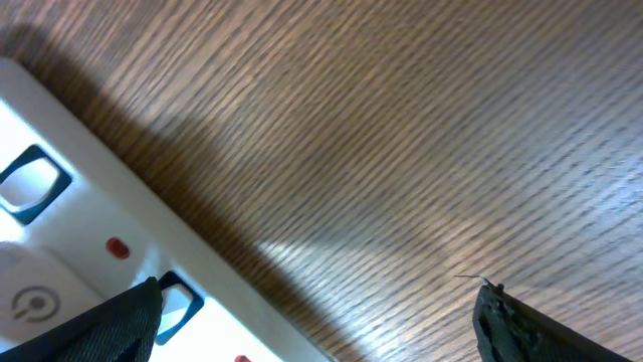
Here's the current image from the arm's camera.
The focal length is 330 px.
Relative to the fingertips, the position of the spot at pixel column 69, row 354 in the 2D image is lower.
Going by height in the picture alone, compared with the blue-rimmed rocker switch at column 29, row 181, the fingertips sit lower.
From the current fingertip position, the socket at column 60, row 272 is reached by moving 7.1 centimeters to the left, 1.1 centimeters up and 0.2 centimeters back.
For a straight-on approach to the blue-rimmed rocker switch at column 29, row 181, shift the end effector 8.5 centimeters to the left and 3.1 centimeters up.
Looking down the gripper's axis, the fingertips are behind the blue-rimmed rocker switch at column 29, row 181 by 1.4 centimeters.
